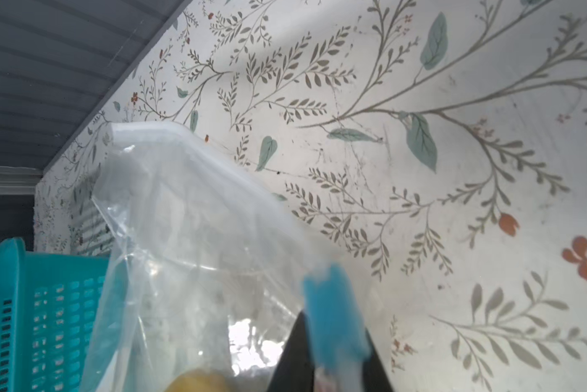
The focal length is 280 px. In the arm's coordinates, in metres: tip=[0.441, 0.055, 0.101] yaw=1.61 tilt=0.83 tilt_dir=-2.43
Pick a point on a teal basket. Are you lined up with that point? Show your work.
Teal basket: at (35, 293)
Spot straight below the gripper: (410, 275)
Gap right in the image ≈ -0.331 m
Gap up in the image ≈ -0.038 m
Image right, in the arm's axes = (cos(yaw), sin(yaw)) = (cos(1.61), sin(1.61)) = (-0.039, 0.999)
Image up, in the arm's axes = (-sin(yaw), cos(yaw)) = (-0.999, -0.039)
Move = gap right × image right + gap up × image up = -0.331 × (-0.039, 0.999) + (-0.038) × (-0.999, -0.039) = (0.051, -0.329) m
New position = tip + move = (0.441, 0.055) + (0.051, -0.329) = (0.492, -0.274) m
Distance to move = √(0.051² + (-0.329)²) = 0.333 m
Lined up (within 0.02 m)? 0.333 ≥ 0.02, so no
